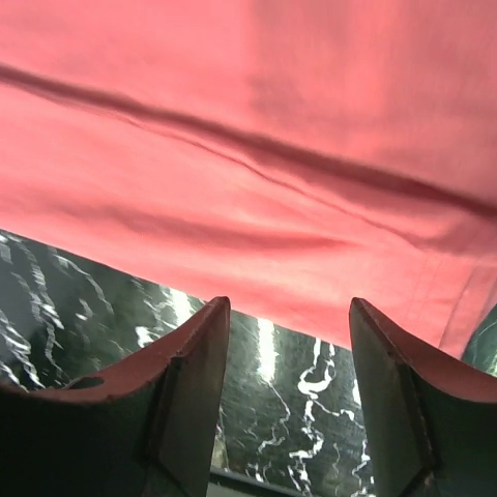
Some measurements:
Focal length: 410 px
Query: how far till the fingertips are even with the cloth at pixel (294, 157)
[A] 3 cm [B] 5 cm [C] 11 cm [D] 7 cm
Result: D
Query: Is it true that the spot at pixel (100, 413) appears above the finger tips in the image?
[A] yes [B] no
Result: B
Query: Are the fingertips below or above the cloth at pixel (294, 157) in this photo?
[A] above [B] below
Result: B
